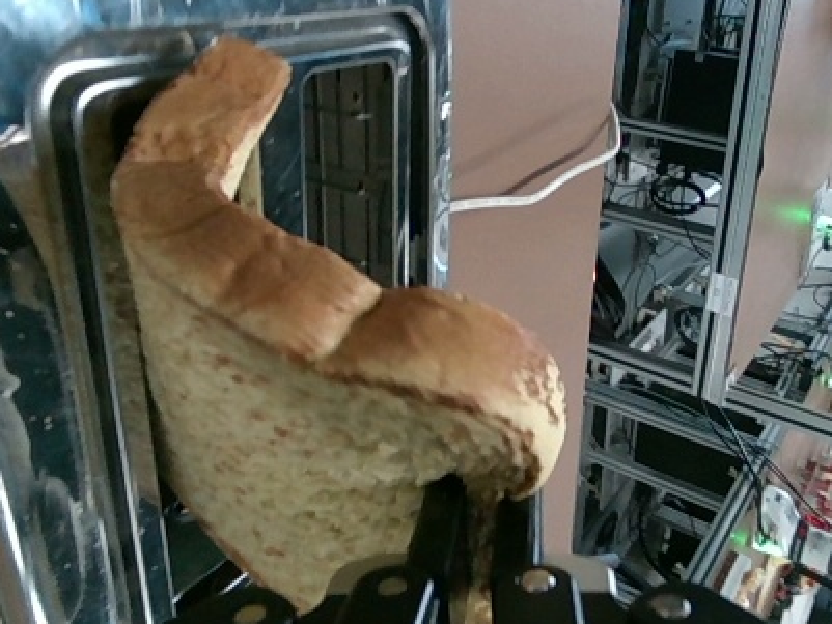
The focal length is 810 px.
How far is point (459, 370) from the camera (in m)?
0.140
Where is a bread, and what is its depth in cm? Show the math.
Position in the image: (320, 392)
Edge pixels: (123, 160), (422, 491)
Apparent size = sqrt((422 - 123)^2 + (491 - 160)^2) = 446 px
Physical size: about 8.5 cm
Depth = focal length * physical size / apparent size = 810 * 8.5 / 446 = 15.4 cm
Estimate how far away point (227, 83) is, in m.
0.165
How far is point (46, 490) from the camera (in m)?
0.166
